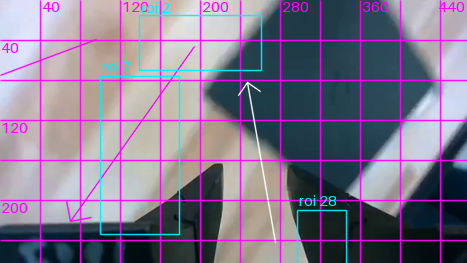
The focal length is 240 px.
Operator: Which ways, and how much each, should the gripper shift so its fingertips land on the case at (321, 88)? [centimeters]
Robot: Right: 5.4 cm, up: 2.7 cm, forward: 8.2 cm
